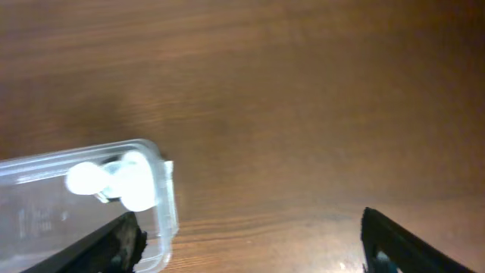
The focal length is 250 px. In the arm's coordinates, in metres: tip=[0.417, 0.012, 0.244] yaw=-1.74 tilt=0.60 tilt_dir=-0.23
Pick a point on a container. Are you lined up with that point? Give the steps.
Container: pixel (49, 216)
Where the gripper would land if lowered vertically: (233, 192)
Error right in the image ≈ -0.250 m
Error up in the image ≈ -0.035 m
Image right, in the arm's axes = (cos(yaw), sin(yaw)) = (cos(-1.74), sin(-1.74)) = (-0.168, -0.986)
Image up, in the arm's axes = (-sin(yaw), cos(yaw)) = (0.986, -0.168)
Move = error right × image right + error up × image up = -0.250 × (-0.168, -0.986) + (-0.035) × (0.986, -0.168) = (0.007, 0.252) m
Target = tip + move = (0.417, 0.012) + (0.007, 0.252) = (0.424, 0.264) m
Distance to move = √(0.007² + 0.252²) = 0.252 m
Lined up (within 0.02 m)? 0.252 ≥ 0.02, so no
